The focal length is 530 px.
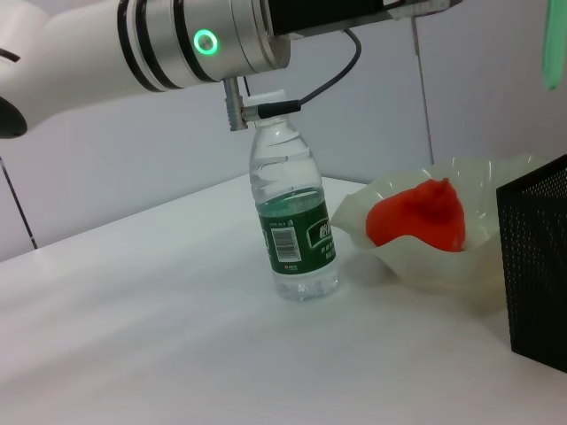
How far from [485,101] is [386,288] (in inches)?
8.85

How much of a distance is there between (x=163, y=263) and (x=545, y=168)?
433 millimetres

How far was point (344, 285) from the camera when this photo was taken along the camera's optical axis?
0.477 meters

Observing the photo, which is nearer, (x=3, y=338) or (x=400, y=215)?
(x=400, y=215)

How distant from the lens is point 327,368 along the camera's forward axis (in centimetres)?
36.9

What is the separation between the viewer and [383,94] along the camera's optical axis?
2.154ft

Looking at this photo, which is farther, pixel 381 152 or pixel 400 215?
pixel 381 152

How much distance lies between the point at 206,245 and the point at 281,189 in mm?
247

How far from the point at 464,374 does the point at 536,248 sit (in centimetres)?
9.2

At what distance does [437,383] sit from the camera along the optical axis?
1.088 feet

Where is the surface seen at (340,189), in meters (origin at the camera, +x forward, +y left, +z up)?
(0.746, -0.071, 0.033)

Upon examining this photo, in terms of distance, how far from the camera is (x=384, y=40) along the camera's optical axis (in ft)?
2.047

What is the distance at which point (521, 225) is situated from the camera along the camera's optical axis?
11.97 inches

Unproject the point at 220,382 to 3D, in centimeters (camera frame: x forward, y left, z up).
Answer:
(38.1, 4.9, -11.9)

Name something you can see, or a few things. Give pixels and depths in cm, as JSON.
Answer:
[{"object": "orange-red fruit", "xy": [420, 215], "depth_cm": 45.6}, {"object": "fruit plate", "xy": [497, 176], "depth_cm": 53.6}, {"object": "bottle", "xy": [293, 217], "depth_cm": 43.4}]

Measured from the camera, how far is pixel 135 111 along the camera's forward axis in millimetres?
836

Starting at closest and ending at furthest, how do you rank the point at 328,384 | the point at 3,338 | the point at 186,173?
1. the point at 328,384
2. the point at 3,338
3. the point at 186,173

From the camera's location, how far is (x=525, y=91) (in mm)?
501
